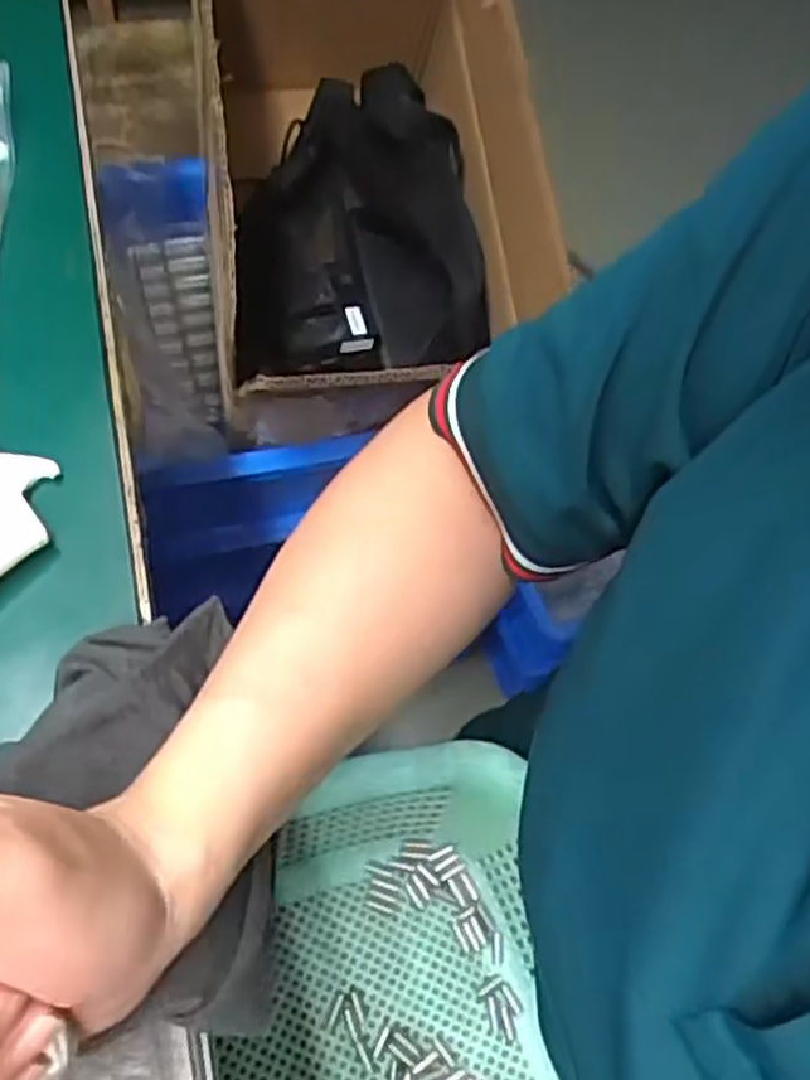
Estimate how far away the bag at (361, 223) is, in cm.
66.8
